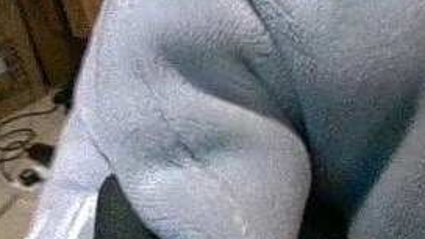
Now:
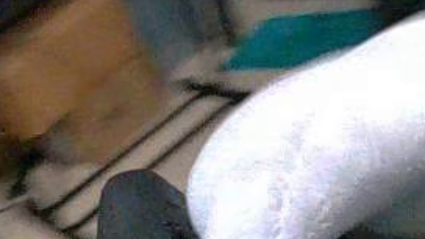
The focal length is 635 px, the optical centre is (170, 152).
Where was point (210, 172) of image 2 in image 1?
moved
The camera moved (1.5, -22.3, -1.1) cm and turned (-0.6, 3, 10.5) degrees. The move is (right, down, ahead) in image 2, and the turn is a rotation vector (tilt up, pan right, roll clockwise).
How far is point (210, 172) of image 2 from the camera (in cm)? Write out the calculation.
In image 1: it moved, so can't triangulate
Estimated depth ≈ 7.1 cm
